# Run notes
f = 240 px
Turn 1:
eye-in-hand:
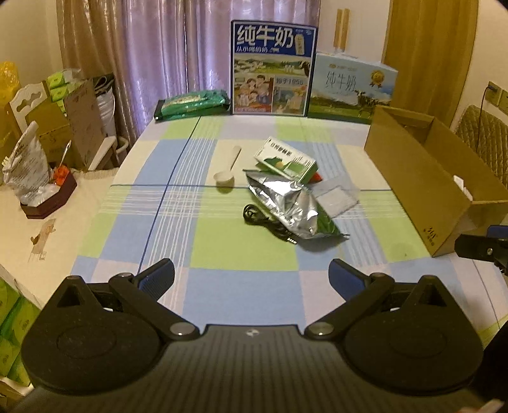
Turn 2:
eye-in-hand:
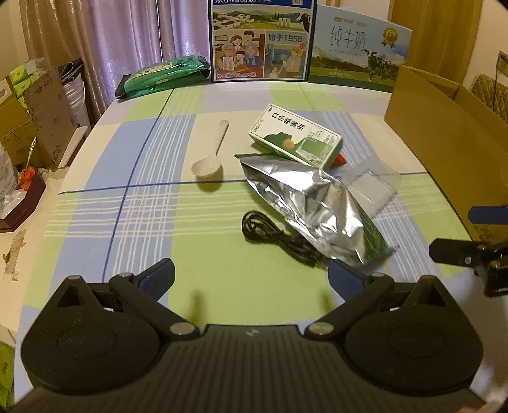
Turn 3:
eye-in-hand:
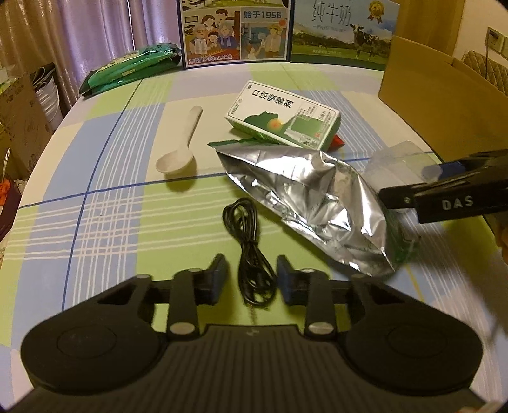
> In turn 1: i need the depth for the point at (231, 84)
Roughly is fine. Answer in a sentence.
In camera coordinates, the point at (231, 84) has a depth of 23 inches.
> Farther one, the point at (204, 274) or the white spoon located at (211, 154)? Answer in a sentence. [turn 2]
Depth comparison of the point at (204, 274) and the white spoon located at (211, 154): the farther is the white spoon located at (211, 154).
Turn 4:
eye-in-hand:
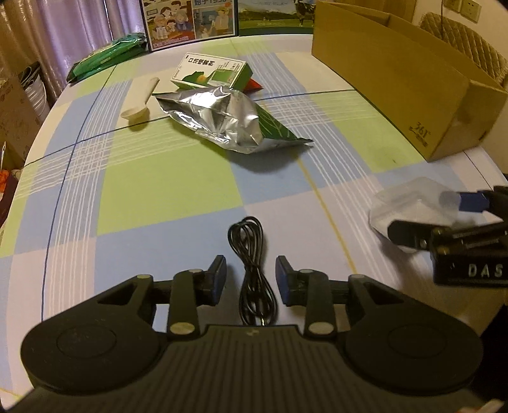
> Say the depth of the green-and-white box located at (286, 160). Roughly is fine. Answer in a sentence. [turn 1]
In camera coordinates, the green-and-white box located at (286, 160) has a depth of 17 inches.
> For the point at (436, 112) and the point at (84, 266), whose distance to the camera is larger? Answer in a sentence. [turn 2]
Given the point at (436, 112) and the point at (84, 266), the farther one from the lens is the point at (436, 112).
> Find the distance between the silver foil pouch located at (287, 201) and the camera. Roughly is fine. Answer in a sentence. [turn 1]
The range from the camera to the silver foil pouch located at (287, 201) is 14 inches.
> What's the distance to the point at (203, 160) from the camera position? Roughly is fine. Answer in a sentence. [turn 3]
The point at (203, 160) appears at a camera distance of 10 inches.
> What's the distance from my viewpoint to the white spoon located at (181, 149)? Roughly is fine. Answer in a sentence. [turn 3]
Measured from the camera, the white spoon located at (181, 149) is 10 inches away.
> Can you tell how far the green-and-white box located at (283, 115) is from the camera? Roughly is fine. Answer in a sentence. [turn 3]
The depth of the green-and-white box located at (283, 115) is 9 inches.
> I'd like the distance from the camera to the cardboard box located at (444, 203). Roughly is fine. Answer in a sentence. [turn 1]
From the lens, the cardboard box located at (444, 203) is about 11 inches away.
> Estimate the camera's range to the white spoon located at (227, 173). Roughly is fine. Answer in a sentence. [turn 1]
The camera depth at the white spoon located at (227, 173) is 17 inches.
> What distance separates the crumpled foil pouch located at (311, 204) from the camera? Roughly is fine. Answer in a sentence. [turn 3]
The estimated depth of the crumpled foil pouch located at (311, 204) from the camera is 7 inches.
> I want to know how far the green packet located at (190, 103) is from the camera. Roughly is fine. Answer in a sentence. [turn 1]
The camera is separated from the green packet located at (190, 103) by 24 inches.
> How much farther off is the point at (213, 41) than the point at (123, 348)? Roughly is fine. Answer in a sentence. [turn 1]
The additional distance from the camera to the point at (213, 41), beyond the point at (123, 348), is 47 inches.
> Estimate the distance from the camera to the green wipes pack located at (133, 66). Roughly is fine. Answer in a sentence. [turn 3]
Relative to the camera, the green wipes pack located at (133, 66) sits at a depth of 14 inches.
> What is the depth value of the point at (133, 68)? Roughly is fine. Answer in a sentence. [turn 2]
The camera depth at the point at (133, 68) is 46 inches.
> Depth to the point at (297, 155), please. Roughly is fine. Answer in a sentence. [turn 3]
Along the camera's viewing axis, the point at (297, 155) is 7 inches out.
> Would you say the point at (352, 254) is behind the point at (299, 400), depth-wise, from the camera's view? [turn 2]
Yes
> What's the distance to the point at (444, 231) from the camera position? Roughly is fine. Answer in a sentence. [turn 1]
The picture puts the point at (444, 231) at a depth of 11 inches.
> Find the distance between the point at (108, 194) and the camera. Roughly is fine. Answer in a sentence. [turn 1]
In camera coordinates, the point at (108, 194) has a depth of 16 inches.
